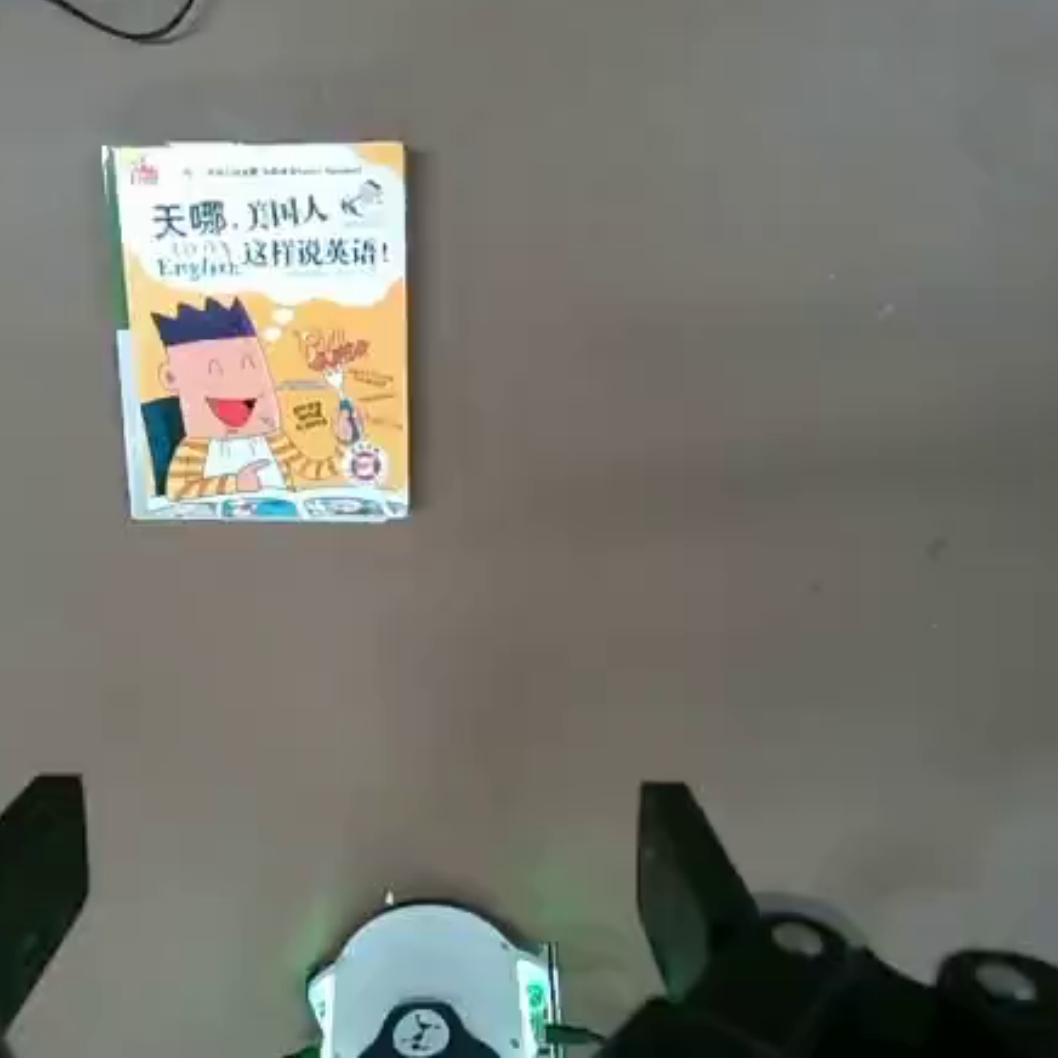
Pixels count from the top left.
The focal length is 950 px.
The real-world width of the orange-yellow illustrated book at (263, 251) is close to 17.9 cm.
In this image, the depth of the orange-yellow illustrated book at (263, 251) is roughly 56.8 cm.
